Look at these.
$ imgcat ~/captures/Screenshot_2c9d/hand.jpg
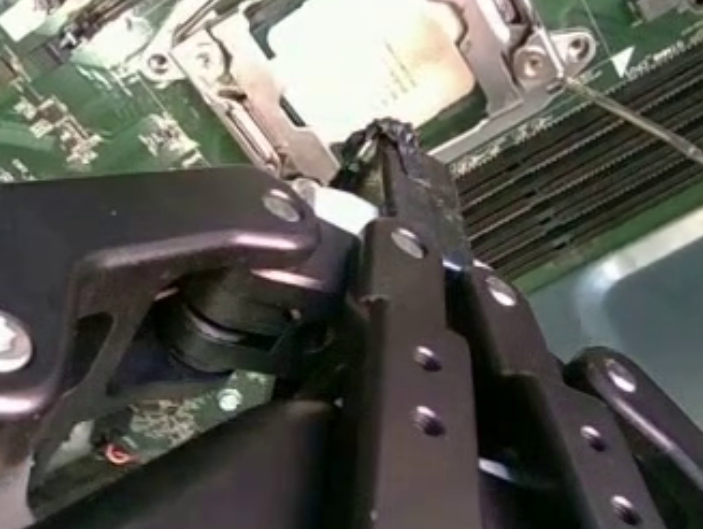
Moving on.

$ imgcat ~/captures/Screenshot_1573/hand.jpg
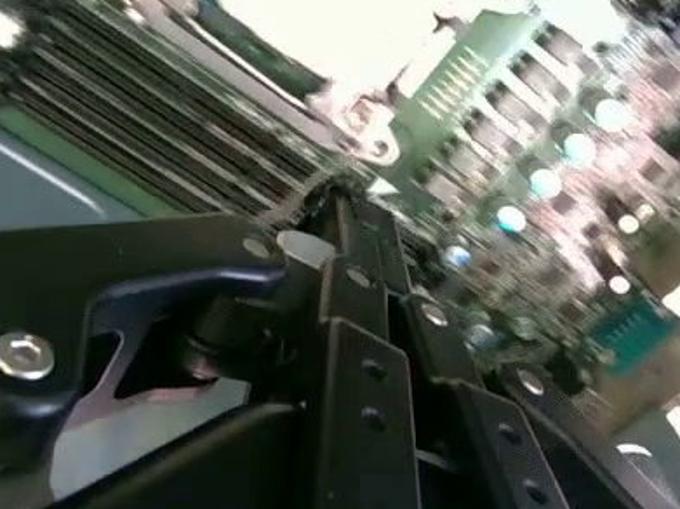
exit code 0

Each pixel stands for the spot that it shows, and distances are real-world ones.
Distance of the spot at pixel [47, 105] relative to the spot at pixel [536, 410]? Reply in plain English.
Approximately 0.164 m.
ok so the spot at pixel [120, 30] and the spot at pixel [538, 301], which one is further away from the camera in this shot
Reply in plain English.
It's the spot at pixel [538, 301].
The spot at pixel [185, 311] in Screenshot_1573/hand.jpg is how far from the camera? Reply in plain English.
Close to 0.107 m.
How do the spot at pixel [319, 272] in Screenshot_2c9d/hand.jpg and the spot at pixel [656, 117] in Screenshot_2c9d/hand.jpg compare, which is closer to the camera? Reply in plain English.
The spot at pixel [319, 272] in Screenshot_2c9d/hand.jpg.
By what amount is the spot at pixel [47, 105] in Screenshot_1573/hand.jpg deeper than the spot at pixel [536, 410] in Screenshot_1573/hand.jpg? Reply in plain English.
Close to 0.087 m.
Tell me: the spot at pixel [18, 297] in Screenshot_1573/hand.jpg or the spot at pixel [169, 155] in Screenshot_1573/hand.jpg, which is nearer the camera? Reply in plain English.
the spot at pixel [18, 297] in Screenshot_1573/hand.jpg
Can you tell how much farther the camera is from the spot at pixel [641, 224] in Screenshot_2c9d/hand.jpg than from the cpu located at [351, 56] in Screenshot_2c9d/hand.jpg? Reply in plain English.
I'd say 0.039 m.
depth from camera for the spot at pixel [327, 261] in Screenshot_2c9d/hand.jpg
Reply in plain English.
Looks like 0.120 m.
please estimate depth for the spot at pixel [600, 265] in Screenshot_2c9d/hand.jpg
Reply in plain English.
I'd estimate 0.258 m.
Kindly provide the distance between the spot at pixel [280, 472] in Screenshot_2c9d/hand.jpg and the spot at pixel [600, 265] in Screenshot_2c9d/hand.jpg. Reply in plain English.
~0.196 m
